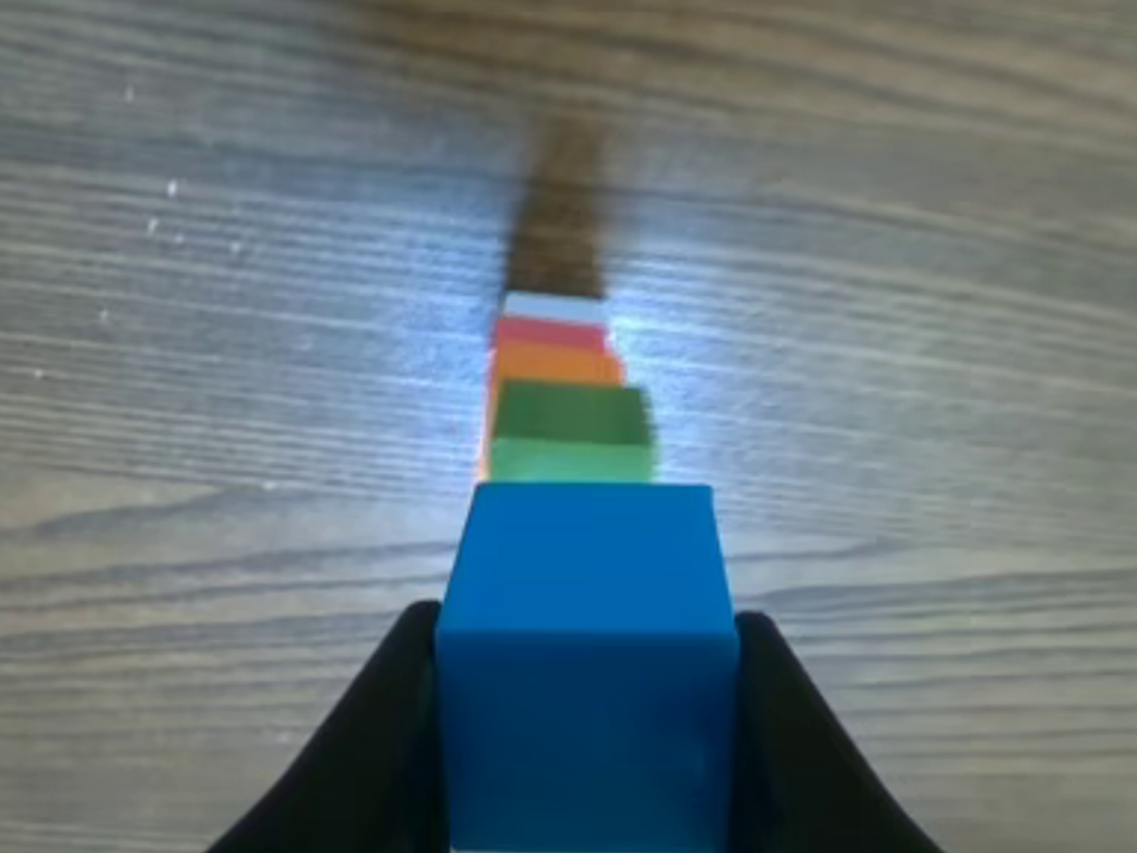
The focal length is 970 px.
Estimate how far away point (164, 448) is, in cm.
25.3
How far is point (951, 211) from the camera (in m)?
0.240
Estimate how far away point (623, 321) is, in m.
0.246
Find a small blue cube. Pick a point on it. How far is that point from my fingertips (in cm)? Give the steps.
Where the fingertips would meet: pixel (590, 664), depth ≈ 9.9 cm
Small blue cube: pixel (587, 632), depth ≈ 8.1 cm
Ahead = object depth - fingertip depth = 8.1 - 9.9 = -1.8 cm
Right of the fingertips ≈ 0.0 cm
Down from the fingertips ≈ -0.8 cm
Distance = sqrt(ahead^2 + right^2 + down^2) = sqrt((-1.8)^2 + 0.0^2 + (-0.8)^2) = 2.0 cm
